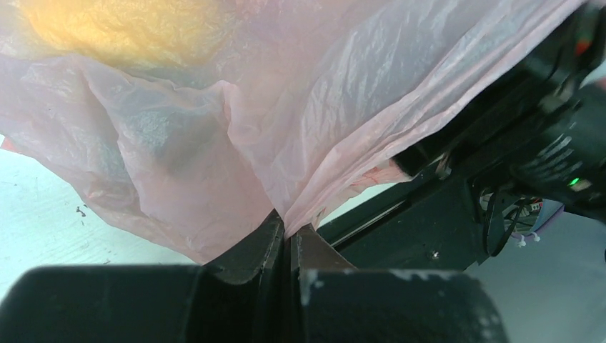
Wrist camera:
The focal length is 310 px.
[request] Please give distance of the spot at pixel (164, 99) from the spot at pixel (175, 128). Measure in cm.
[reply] 2.4 centimeters.
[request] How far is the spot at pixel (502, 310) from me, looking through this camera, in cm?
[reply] 46.5 centimeters.
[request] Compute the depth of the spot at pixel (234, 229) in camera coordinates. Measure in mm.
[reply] 266 millimeters.
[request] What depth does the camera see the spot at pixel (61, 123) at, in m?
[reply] 0.219 meters.
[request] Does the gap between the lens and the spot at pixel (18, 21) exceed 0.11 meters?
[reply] Yes.
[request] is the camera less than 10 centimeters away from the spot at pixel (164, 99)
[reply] No.
